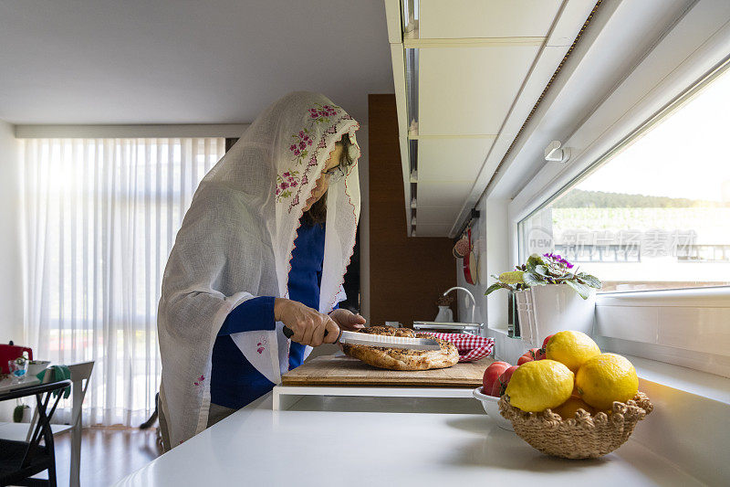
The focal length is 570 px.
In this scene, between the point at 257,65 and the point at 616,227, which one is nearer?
the point at 616,227

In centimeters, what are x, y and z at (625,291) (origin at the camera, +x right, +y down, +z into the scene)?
(54, 10, 119)

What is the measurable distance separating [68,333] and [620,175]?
15.7 feet

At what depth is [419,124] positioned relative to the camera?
4.09 ft

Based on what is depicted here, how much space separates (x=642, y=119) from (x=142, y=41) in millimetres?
2995

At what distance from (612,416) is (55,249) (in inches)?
204

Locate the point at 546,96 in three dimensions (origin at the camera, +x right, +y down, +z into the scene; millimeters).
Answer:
(354, -287, 1120)

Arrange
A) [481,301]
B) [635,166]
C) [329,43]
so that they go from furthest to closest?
[329,43]
[481,301]
[635,166]

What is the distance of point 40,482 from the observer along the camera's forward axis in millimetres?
2613

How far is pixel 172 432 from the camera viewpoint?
1360mm

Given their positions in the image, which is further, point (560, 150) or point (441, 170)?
point (441, 170)

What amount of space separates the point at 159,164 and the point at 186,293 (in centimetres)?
394

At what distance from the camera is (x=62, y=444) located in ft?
13.7

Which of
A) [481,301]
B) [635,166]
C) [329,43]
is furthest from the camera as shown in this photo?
[329,43]

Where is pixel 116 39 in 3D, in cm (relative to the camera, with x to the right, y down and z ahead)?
(-139, -114, 322)

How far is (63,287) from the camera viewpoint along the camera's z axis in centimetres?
482

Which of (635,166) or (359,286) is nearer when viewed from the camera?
(635,166)

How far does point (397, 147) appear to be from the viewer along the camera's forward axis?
388 centimetres

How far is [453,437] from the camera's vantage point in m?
0.83

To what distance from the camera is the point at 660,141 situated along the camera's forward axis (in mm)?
984

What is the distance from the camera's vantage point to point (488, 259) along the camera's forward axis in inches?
93.3

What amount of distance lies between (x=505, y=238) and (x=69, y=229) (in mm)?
4003

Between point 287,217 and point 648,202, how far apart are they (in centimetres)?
81
